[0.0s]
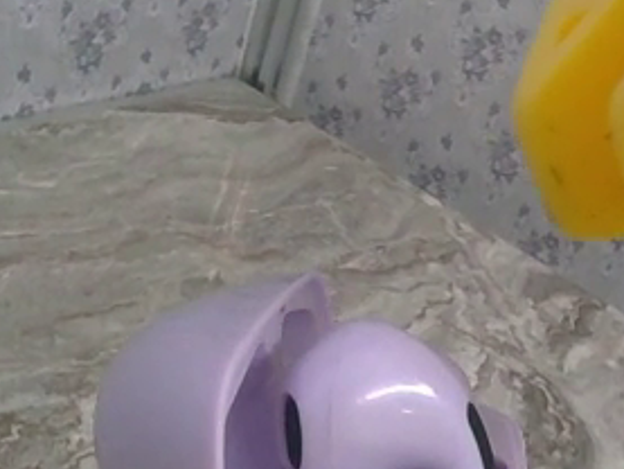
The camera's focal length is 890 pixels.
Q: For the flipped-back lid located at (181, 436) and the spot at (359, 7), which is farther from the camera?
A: The spot at (359, 7)
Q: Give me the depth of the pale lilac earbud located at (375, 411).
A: Around 0.073 m
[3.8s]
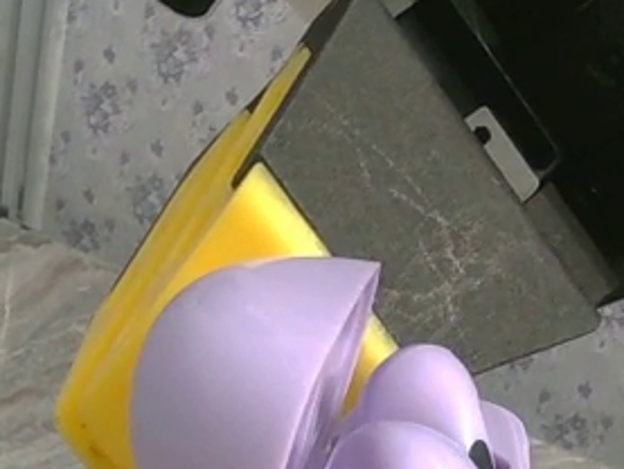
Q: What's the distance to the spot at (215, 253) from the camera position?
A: Around 0.106 m
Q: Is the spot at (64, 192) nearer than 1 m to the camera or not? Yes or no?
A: Yes
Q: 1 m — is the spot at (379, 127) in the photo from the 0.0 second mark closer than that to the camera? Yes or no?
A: Yes
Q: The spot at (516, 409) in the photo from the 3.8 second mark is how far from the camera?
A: Around 0.715 m
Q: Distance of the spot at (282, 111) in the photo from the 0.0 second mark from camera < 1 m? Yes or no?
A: Yes
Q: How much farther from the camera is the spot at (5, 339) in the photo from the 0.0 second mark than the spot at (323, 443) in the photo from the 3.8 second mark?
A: 0.357 m
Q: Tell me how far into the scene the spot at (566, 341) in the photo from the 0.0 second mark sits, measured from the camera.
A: Around 0.568 m
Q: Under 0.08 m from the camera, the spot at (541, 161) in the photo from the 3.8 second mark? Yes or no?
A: No
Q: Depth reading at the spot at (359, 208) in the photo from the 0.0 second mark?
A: Around 0.642 m
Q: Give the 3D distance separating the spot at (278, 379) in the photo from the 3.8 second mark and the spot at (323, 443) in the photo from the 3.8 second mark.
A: Around 0.011 m
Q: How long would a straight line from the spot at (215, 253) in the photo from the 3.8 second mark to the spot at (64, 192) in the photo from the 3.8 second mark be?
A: Around 0.756 m
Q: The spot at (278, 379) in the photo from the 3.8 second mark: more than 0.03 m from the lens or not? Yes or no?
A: Yes
